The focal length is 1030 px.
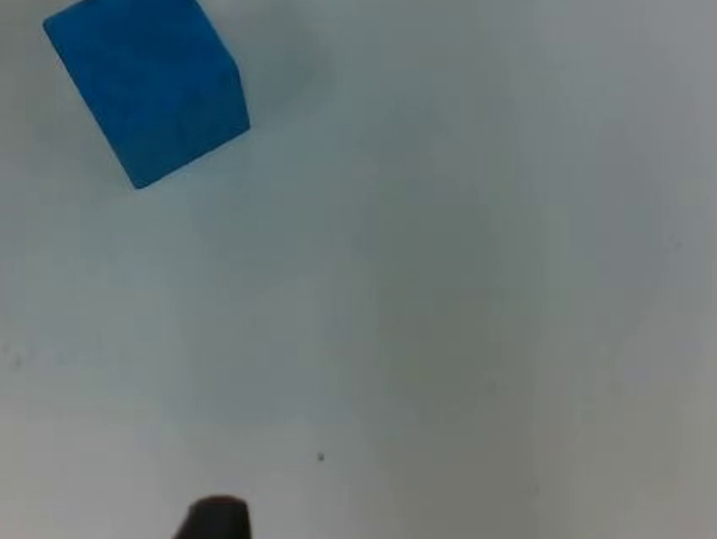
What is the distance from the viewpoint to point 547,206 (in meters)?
0.386

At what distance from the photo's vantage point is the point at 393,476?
0.355m

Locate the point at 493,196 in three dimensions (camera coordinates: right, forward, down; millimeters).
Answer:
(50, 386, -27)

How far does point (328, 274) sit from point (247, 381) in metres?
0.049

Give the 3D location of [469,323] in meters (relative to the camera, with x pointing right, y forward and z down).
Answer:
(0.040, 0.372, 0.019)

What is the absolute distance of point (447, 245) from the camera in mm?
380

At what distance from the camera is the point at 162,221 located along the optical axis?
0.381 m

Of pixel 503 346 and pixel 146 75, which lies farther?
pixel 503 346

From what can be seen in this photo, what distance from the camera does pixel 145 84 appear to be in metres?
0.344

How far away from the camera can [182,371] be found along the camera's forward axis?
36.5cm

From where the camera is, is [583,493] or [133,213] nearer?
[583,493]

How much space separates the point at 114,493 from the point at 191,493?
0.026 m

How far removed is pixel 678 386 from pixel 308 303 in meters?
0.132

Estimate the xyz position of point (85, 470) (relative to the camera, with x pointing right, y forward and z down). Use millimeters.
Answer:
(-95, 354, 70)

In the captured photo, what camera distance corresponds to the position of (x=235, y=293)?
374 mm

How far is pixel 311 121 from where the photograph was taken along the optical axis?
0.394 meters

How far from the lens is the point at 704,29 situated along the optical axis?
408 mm

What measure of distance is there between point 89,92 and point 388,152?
11.3 centimetres

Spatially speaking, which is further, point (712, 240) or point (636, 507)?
point (712, 240)

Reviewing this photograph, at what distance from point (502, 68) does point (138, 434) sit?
19.3 cm

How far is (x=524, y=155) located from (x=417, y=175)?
4.0 centimetres
